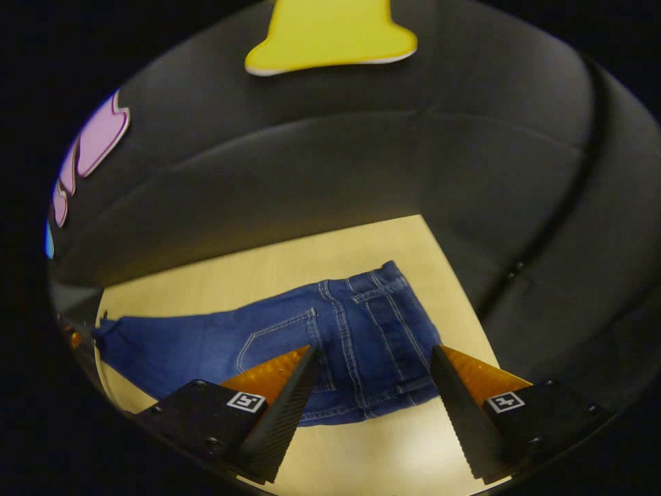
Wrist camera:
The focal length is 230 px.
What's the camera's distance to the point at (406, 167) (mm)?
Roughly 272 mm.
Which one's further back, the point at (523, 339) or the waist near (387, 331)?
The point at (523, 339) is deeper.
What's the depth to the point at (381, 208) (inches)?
Roughly 13.8 in from the viewpoint.
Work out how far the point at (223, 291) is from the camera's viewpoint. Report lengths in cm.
Around 38.5 cm.
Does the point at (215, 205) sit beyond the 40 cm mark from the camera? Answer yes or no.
No
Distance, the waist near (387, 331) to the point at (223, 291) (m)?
They're about 0.324 m apart.
